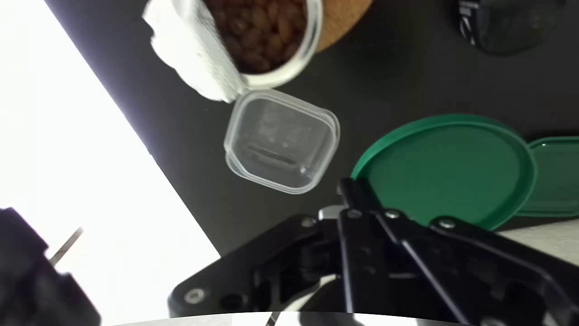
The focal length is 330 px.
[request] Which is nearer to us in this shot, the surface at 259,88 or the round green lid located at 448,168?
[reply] round green lid located at 448,168
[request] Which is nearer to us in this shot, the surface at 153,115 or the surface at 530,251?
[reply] surface at 530,251
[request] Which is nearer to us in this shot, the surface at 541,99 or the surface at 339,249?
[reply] surface at 339,249
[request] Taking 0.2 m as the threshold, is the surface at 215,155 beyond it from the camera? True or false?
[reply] True
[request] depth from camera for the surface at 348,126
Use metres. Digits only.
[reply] 0.305
